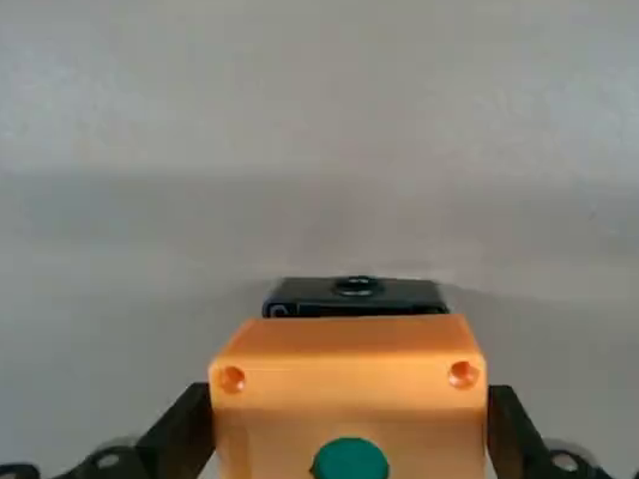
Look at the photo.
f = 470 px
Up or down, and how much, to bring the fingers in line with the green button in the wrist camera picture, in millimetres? Down by 8 mm
